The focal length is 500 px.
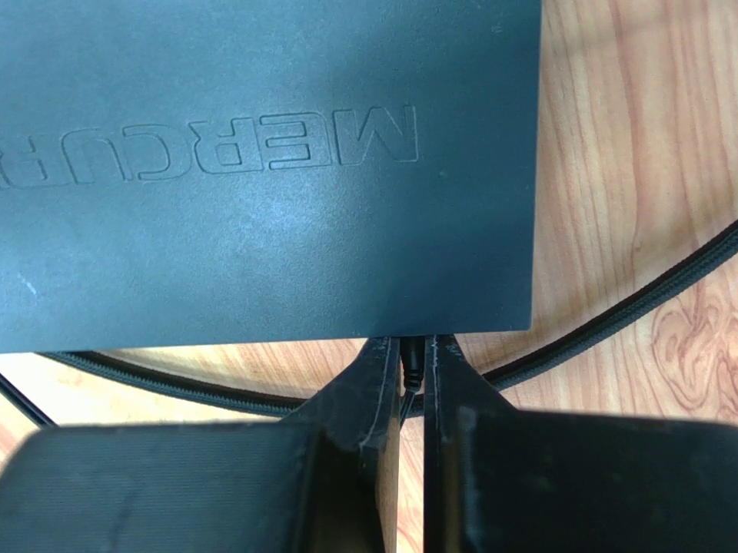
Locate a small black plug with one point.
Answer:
(415, 359)

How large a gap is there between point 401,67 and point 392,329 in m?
0.060

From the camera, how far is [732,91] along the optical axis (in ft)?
0.359

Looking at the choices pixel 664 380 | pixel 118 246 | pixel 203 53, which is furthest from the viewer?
pixel 664 380

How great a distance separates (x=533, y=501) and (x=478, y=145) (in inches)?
3.19

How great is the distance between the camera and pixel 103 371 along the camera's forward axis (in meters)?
0.168

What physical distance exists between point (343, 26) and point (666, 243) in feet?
0.332

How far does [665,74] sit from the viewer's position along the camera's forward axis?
0.359 feet

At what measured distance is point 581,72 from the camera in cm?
11.2

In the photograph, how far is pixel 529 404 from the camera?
0.160m

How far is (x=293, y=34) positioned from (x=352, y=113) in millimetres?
17

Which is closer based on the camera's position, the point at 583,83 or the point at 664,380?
the point at 583,83

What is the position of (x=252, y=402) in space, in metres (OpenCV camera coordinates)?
(-0.038, 0.042, 0.169)

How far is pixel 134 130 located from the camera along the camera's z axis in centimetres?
10.4

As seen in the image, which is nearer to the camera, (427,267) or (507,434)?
(507,434)

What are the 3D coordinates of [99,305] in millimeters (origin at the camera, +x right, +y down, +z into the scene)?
(-66, 7, 127)

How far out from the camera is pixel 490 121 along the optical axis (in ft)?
0.316

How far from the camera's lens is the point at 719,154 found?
11.6 centimetres
